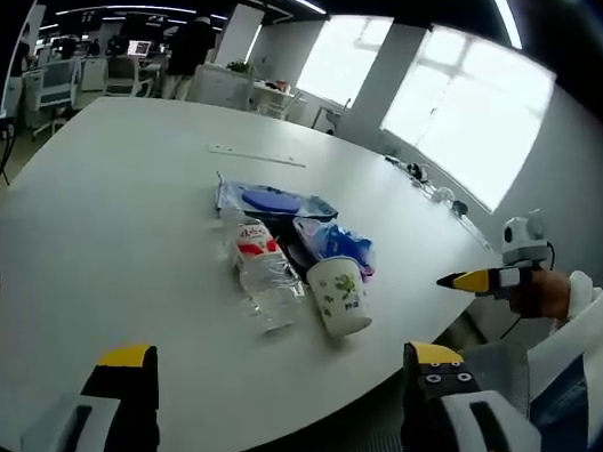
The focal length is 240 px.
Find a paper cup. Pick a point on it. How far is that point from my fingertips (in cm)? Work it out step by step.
Where the fingertips would meet: at (275, 334), depth ≈ 12.4 cm
Paper cup: at (335, 277), depth ≈ 27.5 cm
Forward = object depth − fingertip depth = 27.5 − 12.4 = 15.1 cm
Right of the fingertips ≈ 6.7 cm
Down from the fingertips ≈ -0.8 cm
Straight-line distance = √(forward² + right² + down²) = √(15.1² + 6.7² + (-0.8)²) = 16.5 cm
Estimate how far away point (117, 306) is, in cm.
19.8
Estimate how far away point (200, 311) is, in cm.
23.7
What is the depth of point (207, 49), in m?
1.91
